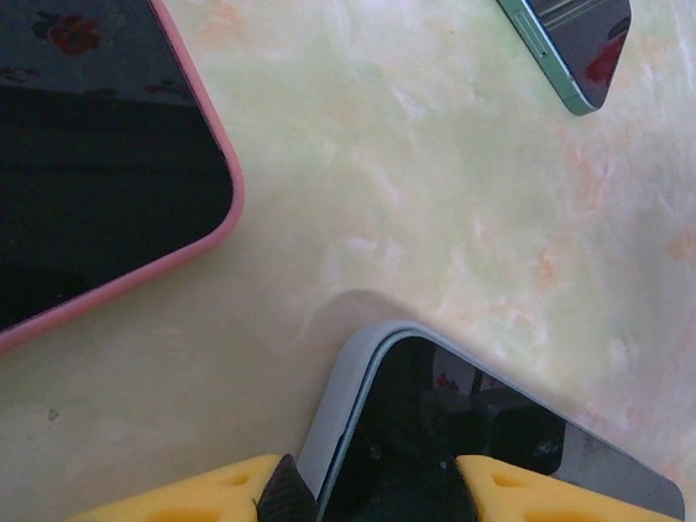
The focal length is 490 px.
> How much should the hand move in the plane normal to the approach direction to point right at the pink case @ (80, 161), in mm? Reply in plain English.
To center the pink case @ (80, 161) on the tool axis, the gripper moves 46 mm left and 54 mm up.
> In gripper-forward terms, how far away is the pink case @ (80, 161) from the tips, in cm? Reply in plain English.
The gripper's remaining advance to be level with the pink case @ (80, 161) is 0.7 cm.
